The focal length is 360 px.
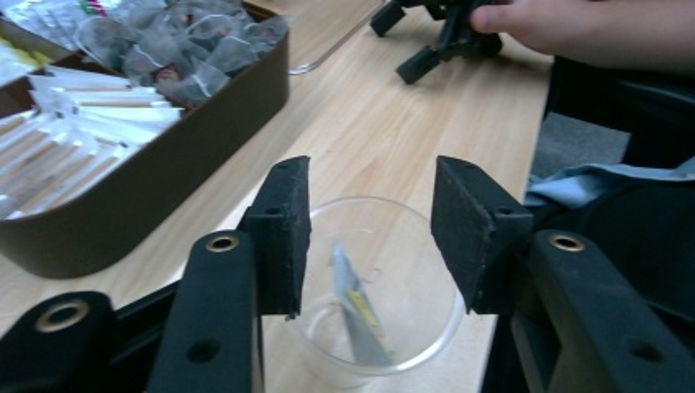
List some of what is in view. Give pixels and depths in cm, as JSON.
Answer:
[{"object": "dark compartment box", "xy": [148, 189], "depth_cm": 21.8}, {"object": "small sachet", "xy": [359, 307], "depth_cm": 22.4}, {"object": "cup", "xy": [372, 287], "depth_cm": 23.4}]

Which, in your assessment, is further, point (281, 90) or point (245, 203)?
point (281, 90)

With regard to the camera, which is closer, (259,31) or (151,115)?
(151,115)

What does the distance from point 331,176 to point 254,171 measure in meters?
0.061

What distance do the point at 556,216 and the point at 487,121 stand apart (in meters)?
0.111

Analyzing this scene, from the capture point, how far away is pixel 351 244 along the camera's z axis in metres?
0.252

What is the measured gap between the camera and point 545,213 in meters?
0.338

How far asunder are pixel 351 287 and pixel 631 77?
37.0 cm

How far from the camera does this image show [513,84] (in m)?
0.394

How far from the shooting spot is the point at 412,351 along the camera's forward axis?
208mm

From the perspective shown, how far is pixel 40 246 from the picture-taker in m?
0.184

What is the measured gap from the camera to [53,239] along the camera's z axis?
0.183 meters

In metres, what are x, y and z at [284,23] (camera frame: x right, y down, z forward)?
(-0.053, -0.144, 0.295)

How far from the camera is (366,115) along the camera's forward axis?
34.2cm

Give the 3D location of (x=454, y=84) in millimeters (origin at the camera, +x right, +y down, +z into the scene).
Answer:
(116, -122, 385)

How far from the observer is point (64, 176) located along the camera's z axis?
0.641 feet

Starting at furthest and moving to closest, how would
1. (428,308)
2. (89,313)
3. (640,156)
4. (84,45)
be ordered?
(640,156)
(84,45)
(428,308)
(89,313)
